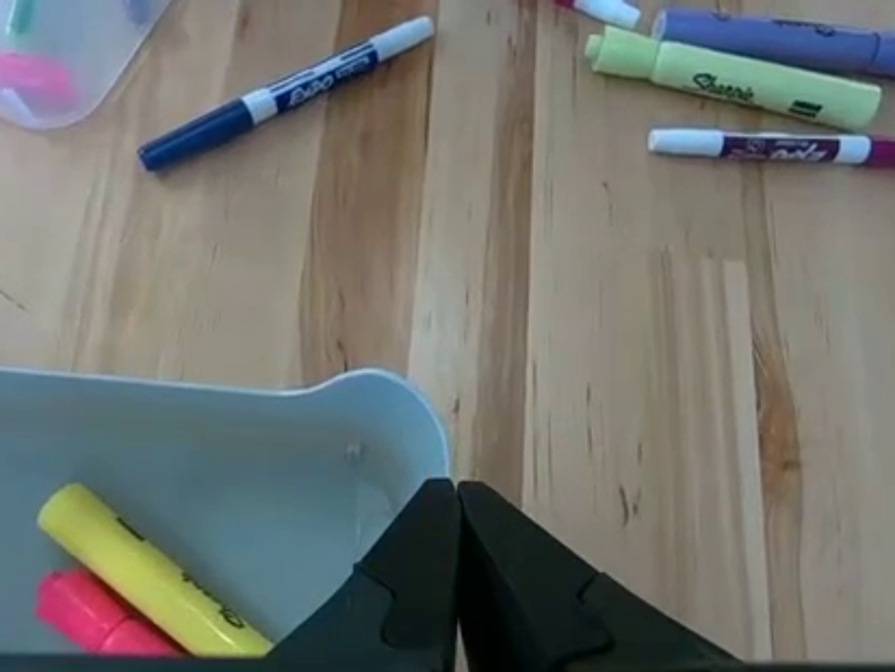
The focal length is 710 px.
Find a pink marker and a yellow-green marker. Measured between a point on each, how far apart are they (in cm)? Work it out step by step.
Pink marker: pixel (770, 148), depth ≈ 28.9 cm
Yellow-green marker: pixel (822, 98), depth ≈ 28.8 cm
Offset in the image plane ≈ 3.0 cm
Depth offset = 28.9 - 28.8 = 0.1 cm
Distance = √(offset in the image plane² + depth offset²) = √(3.0² + 0.1²) = 3.0 cm
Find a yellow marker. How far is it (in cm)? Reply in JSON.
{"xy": [85, 527], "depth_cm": 21.6}
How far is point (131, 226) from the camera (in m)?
0.27
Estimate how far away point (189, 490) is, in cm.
23.8
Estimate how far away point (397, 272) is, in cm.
27.2
